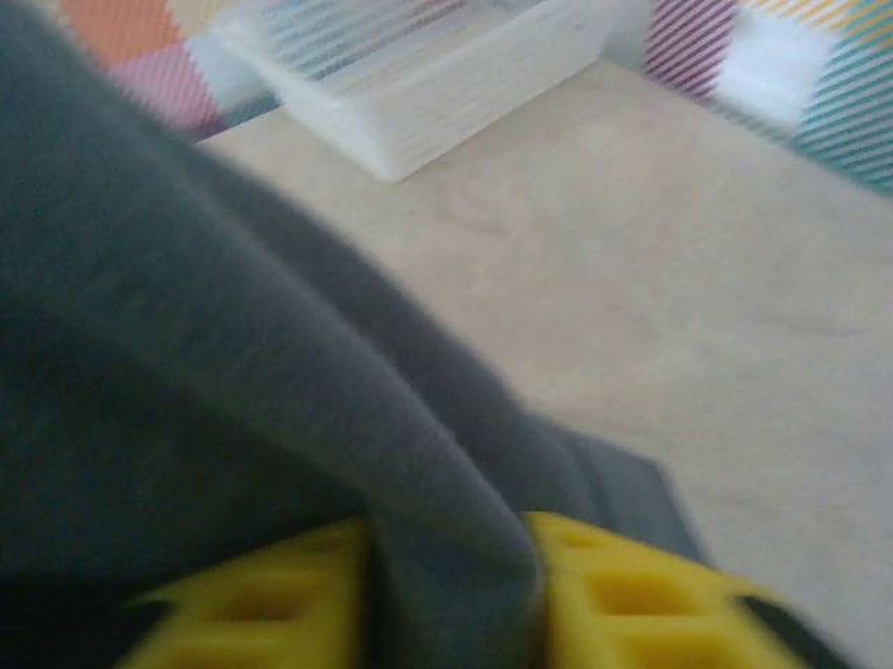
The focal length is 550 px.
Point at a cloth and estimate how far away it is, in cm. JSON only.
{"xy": [221, 389], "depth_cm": 6.9}
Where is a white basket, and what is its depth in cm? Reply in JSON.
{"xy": [420, 87], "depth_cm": 39.8}
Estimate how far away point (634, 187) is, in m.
0.44
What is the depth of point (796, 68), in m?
0.43
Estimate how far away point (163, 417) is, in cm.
7.4
